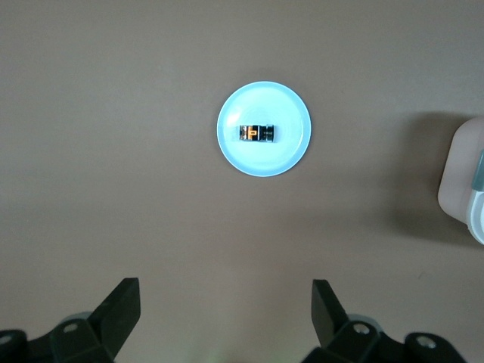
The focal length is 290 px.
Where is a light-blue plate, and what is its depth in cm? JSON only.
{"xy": [262, 103], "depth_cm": 58.2}
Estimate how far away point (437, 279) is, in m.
0.621
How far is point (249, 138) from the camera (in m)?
0.567
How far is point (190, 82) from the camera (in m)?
0.593
